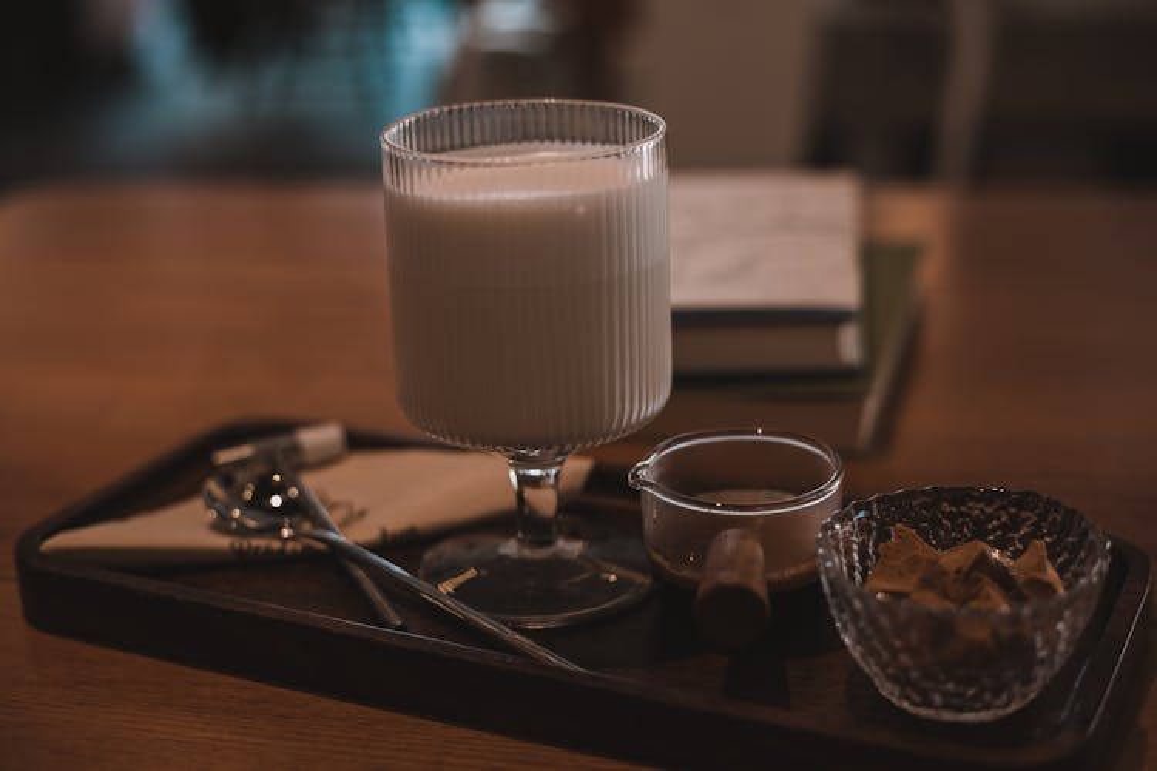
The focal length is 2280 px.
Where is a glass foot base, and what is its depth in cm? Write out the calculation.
Location: (539, 579)
Edges: (418, 572), (650, 582)
Span in pixels = √((650 - 418)² + (582 - 572)²) = 232 px
Actual span ≈ 6.7 cm
Depth = focal length × actual span / span in pixels = 2280 × 6.7 / 232 = 65.8 cm
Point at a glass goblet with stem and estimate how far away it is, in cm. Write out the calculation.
Location: (529, 326)
Edges: (520, 104), (543, 626)
Span in pixels = √((543 - 520)² + (626 - 104)²) = 523 px
Actual span ≈ 14.4 cm
Depth = focal length × actual span / span in pixels = 2280 × 14.4 / 523 = 62.8 cm
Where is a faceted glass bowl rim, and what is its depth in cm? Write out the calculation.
Location: (1017, 609)
Edges: (816, 548), (1106, 566)
Span in pixels = √((1106 - 816)² + (566 - 548)²) = 291 px
Actual span ≈ 7.4 cm
Depth = focal length × actual span / span in pixels = 2280 × 7.4 / 291 = 58.0 cm
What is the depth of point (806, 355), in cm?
76.5
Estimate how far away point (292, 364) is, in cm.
87.7
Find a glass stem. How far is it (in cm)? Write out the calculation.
Location: (536, 497)
Edges: (534, 454), (539, 545)
Span in pixels = √((539 - 534)² + (545 - 454)²) = 91 px
Actual span ≈ 2.7 cm
Depth = focal length × actual span / span in pixels = 2280 × 2.7 / 91 = 67.6 cm
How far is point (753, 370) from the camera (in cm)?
76.8
